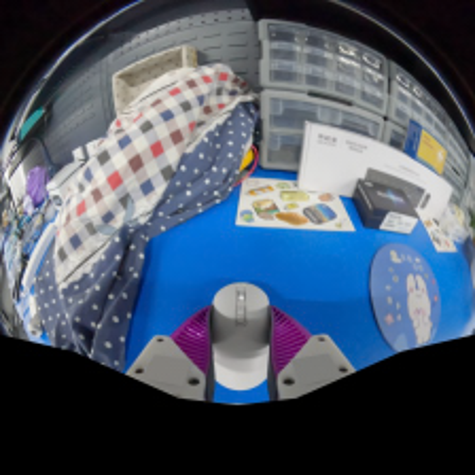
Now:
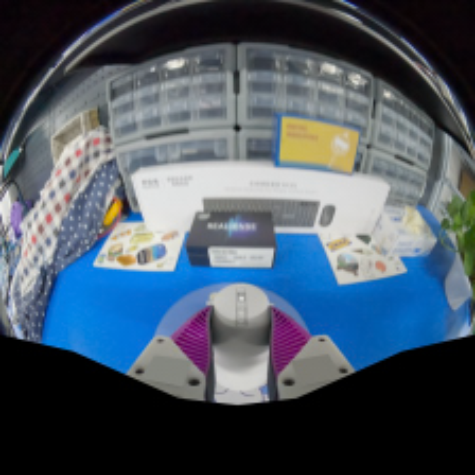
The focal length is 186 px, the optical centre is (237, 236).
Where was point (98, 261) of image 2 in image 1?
[243, 218]
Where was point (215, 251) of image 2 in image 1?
[391, 215]
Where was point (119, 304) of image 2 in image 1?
[315, 270]
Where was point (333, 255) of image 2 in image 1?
[429, 231]
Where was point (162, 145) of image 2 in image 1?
[325, 107]
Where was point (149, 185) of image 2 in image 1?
[325, 141]
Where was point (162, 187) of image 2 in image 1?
[338, 147]
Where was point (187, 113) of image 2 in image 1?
[352, 90]
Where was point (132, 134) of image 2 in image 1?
[292, 84]
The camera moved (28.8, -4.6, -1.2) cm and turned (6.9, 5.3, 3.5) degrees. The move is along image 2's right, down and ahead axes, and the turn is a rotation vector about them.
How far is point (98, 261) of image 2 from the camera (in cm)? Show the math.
Same point in image 1: (243, 218)
Lens distortion: too large to triangulate
Depth ≈ 31.9 cm
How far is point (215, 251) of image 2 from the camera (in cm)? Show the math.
Same point in image 1: (391, 215)
Lens distortion: too large to triangulate
Depth ≈ 29.0 cm
